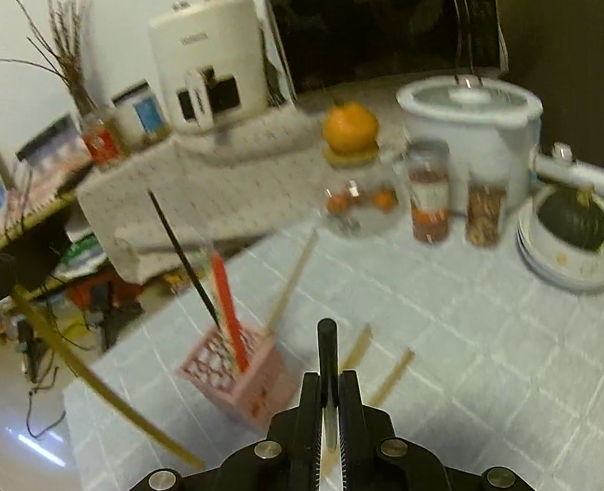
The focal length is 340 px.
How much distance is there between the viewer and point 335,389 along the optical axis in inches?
4.53

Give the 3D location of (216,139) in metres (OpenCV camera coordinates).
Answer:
(-0.186, -0.230, 0.703)

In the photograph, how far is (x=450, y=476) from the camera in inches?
2.45

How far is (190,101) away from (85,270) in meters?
0.54

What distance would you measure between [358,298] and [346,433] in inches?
14.40

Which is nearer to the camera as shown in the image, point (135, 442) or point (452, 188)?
point (135, 442)

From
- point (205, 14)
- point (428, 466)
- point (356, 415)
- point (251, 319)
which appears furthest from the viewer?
point (205, 14)

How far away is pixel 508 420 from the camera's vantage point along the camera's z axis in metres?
0.26

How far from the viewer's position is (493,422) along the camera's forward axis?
0.877 ft

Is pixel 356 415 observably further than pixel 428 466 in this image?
Yes

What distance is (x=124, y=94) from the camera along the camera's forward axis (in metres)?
0.66

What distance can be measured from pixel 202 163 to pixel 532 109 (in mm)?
646

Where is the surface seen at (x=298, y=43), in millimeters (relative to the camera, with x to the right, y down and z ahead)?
(-15, -374, 554)

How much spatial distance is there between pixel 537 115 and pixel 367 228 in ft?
1.07

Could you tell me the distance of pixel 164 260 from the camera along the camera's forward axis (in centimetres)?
82.7

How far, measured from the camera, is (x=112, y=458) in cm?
33.3

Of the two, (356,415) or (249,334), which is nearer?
(356,415)

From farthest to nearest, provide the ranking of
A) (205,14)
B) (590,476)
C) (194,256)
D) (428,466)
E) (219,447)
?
(194,256) > (205,14) > (219,447) > (590,476) > (428,466)

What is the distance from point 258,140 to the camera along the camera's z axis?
2.313 feet

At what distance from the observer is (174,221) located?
0.78 metres

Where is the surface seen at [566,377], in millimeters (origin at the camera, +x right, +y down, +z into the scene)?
(287, 134, 270)

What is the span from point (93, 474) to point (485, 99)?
77.8 centimetres

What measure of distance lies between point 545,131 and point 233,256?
875 millimetres
